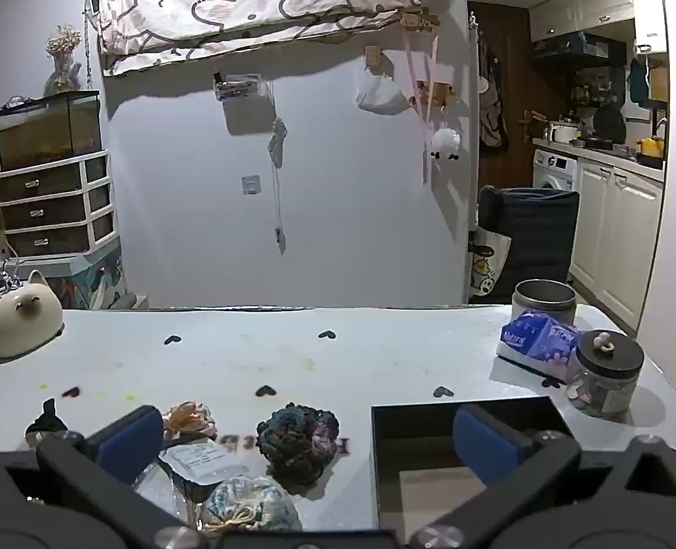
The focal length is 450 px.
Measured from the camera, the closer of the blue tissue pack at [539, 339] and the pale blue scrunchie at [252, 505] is the pale blue scrunchie.
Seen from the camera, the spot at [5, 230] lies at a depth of 114.3cm.
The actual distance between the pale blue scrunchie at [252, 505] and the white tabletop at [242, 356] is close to 34.1cm.
